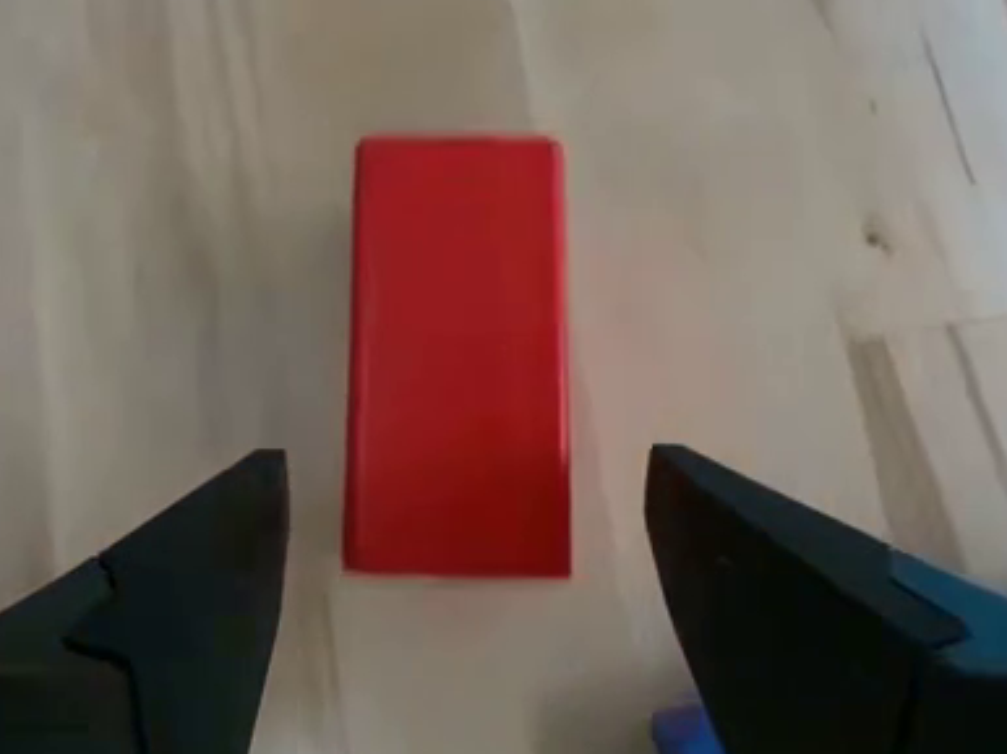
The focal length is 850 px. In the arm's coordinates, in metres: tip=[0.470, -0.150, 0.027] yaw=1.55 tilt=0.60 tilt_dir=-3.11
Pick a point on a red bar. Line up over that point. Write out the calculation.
Red bar: pixel (457, 353)
Spot straight below the gripper: (480, 481)
Error right in the image ≈ -0.002 m
Error up in the image ≈ 0.017 m
Image right, in the arm's axes = (cos(yaw), sin(yaw)) = (cos(1.55), sin(1.55)) = (0.021, 1.000)
Image up, in the arm's axes = (-sin(yaw), cos(yaw)) = (-1.000, 0.021)
Move = error right × image right + error up × image up = -0.002 × (0.021, 1.000) + 0.017 × (-1.000, 0.021) = (-0.017, -0.002) m
New position = tip + move = (0.470, -0.150) + (-0.017, -0.002) = (0.453, -0.152) m
Distance to move = √((-0.017)² + (-0.002)²) = 0.017 m
Lined up already (within 0.02 m)? 0.017 < 0.02, so yes
